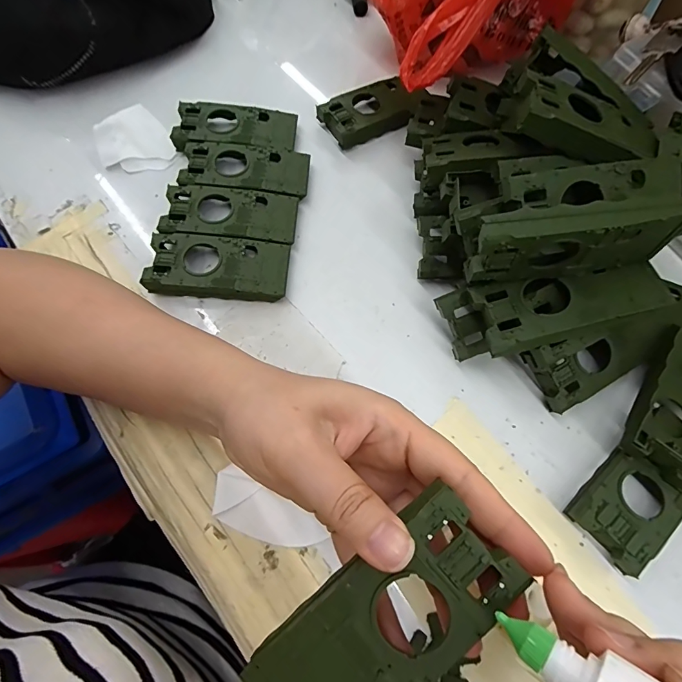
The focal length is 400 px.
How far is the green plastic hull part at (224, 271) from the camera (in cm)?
30.8
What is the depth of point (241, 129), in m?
0.347
